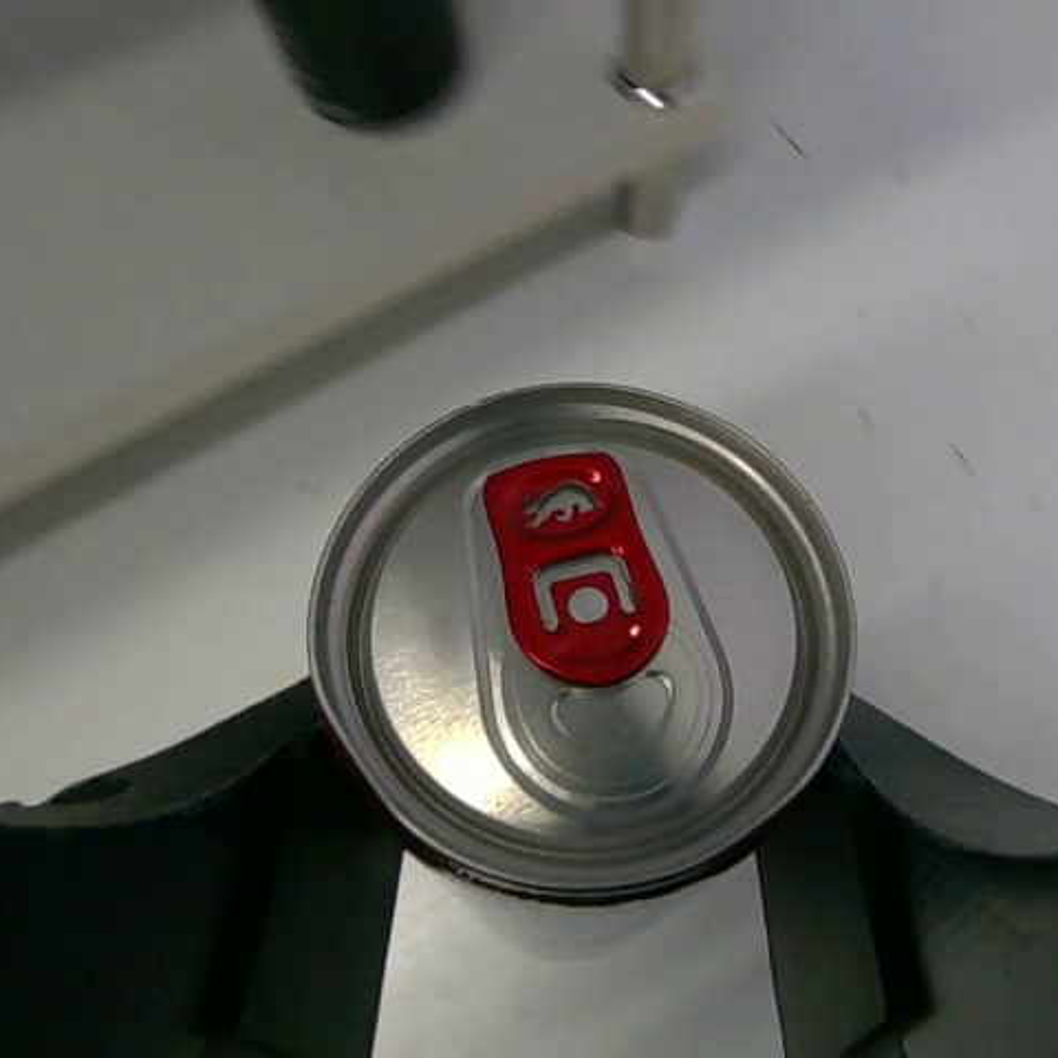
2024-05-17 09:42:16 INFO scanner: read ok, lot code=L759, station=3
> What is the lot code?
L759
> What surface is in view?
A plain whitish surface
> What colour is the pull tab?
Red
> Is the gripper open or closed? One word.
Open
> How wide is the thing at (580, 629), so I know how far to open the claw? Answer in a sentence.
Measured across, the thing at (580, 629) comes to 2.0 inches.
